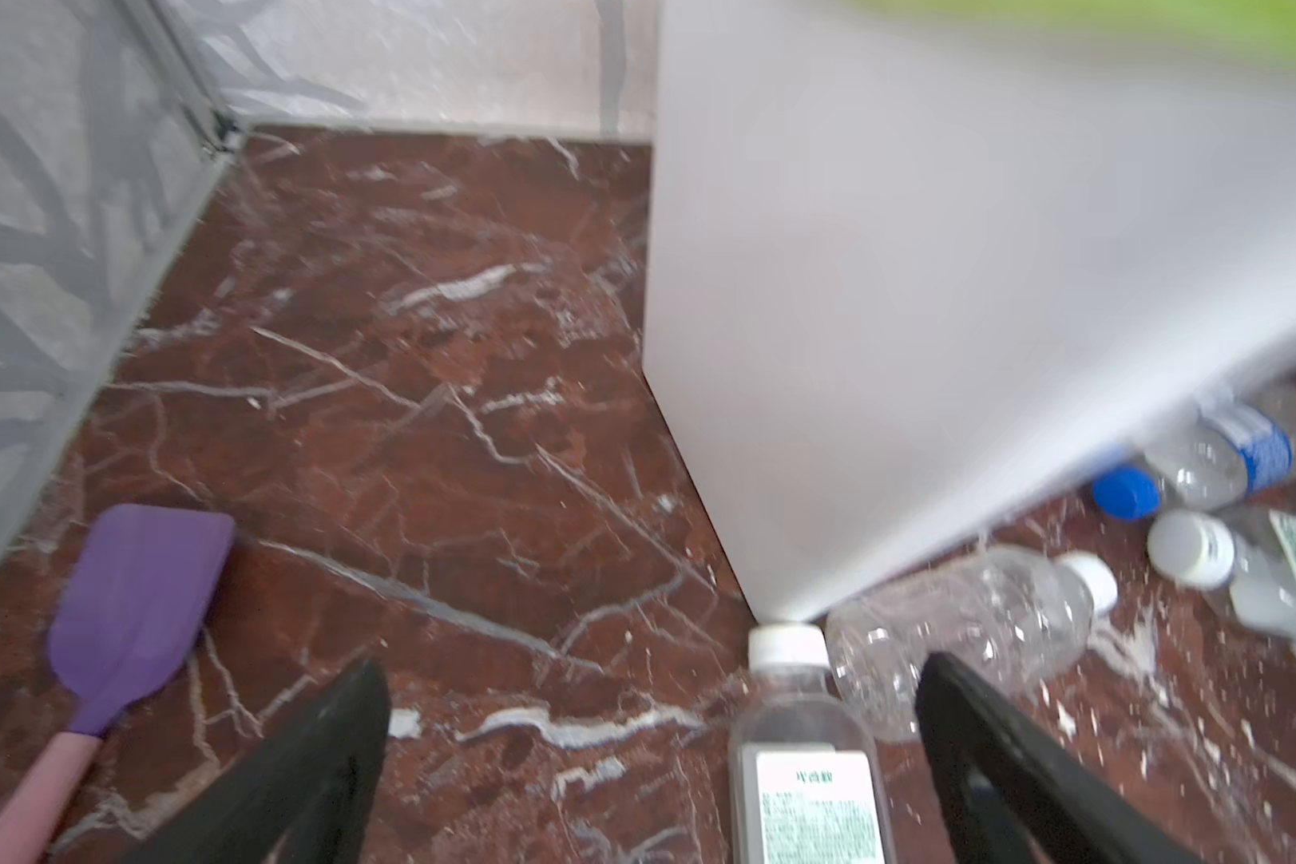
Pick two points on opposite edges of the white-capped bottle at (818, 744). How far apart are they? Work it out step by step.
Real span ≈ 6.7 cm
Edge pixels: (729, 748), (874, 742)
Span in the image = √((874 - 729)² + (748 - 742)²) = 145 px
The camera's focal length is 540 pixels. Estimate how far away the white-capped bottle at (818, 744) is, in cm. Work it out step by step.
Depth = focal length × real span / span in the image = 540 × 6.7 / 145 = 25.0 cm
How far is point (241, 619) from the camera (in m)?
0.289
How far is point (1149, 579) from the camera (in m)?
0.347
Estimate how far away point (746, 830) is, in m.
0.233
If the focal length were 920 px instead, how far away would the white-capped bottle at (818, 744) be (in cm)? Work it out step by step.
Depth = focal length × real span / span in the image = 920 × 6.7 / 145 = 42.5 cm
